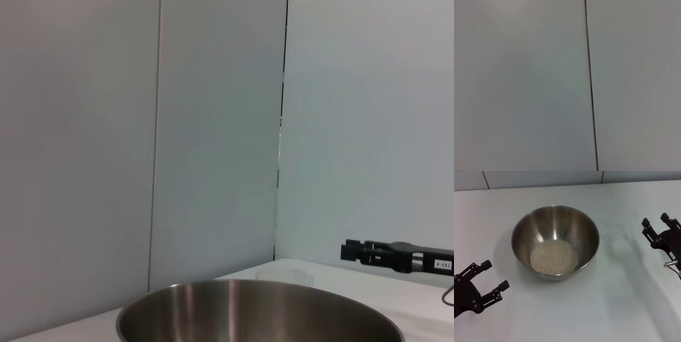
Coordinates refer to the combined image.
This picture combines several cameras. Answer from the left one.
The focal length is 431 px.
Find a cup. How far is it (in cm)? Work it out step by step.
Pixel: (284, 273)
Endpoints: (257, 271), (312, 278)
Size in pixels = √((312 - 257)² + (278 - 271)²) = 55 px
Physical size ≈ 9.9 cm
Distance = focal length × physical size / size in pixels = 431 × 9.9 / 55 = 77.6 cm
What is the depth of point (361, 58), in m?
0.851
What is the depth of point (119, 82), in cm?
59.3
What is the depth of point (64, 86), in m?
0.528
